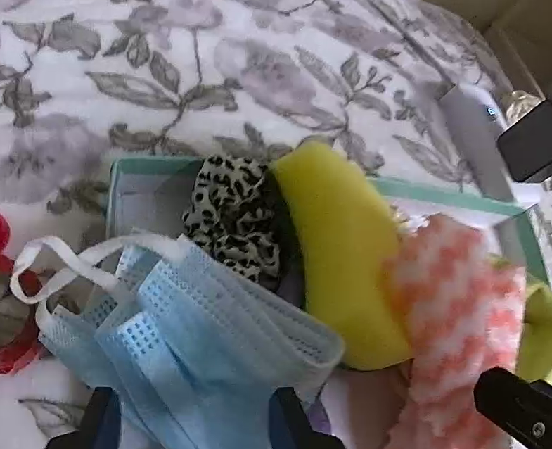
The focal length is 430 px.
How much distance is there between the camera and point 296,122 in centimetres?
28.3

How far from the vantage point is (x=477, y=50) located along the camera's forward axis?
472 millimetres

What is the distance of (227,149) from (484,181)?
0.721 feet

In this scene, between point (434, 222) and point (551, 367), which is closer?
point (434, 222)

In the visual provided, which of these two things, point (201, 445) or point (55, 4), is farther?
point (55, 4)

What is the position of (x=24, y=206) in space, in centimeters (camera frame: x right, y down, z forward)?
(-12.5, -1.2, 19.2)

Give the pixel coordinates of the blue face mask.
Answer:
(193, 348)

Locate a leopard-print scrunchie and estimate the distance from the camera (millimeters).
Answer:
(235, 221), 197 millimeters

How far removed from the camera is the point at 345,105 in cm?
30.9

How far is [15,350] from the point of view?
148mm

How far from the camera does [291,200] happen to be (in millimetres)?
190

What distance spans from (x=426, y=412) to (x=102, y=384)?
13.3 cm

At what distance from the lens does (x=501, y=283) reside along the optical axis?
0.22 metres

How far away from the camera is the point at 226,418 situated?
0.437ft

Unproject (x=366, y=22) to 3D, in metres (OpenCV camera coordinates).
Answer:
(0.095, -0.198, 0.385)

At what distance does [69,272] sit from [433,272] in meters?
0.14

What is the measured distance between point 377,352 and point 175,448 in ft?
0.28

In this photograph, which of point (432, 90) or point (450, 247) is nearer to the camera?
point (450, 247)

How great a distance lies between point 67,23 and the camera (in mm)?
245

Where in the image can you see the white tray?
[524, 228]
